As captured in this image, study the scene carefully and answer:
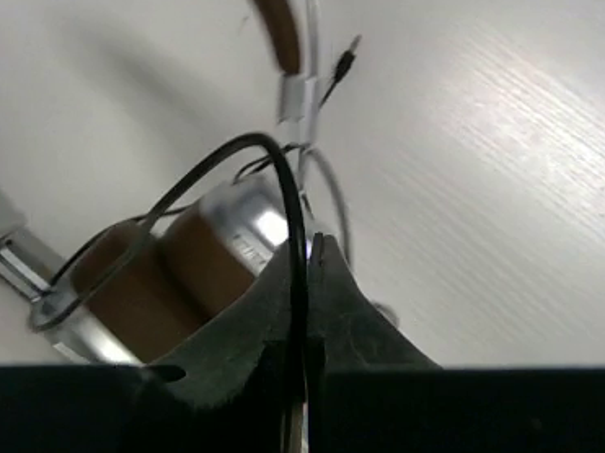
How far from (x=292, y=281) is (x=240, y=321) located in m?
0.020

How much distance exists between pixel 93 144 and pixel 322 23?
163 mm

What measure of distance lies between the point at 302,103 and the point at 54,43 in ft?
0.783

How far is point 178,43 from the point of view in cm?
40.4

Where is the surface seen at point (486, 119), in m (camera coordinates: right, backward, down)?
(0.115, -0.394, -0.067)

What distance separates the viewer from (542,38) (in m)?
0.390

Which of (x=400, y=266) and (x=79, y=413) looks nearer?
(x=79, y=413)

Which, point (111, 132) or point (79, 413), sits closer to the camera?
point (79, 413)

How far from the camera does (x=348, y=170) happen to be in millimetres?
401

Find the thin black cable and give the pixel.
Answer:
[237,142]

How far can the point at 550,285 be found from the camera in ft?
1.299

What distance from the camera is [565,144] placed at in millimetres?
392

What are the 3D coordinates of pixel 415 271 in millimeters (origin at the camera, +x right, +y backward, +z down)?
(70, -401, 27)

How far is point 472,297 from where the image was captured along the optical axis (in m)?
0.399

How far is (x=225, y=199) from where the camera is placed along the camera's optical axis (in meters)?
0.244

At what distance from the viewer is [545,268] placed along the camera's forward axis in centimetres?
39.6

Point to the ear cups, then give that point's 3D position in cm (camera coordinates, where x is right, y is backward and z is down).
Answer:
[162,268], at (-5.1, -24.3, 1.5)

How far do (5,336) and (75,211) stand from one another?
0.088 meters
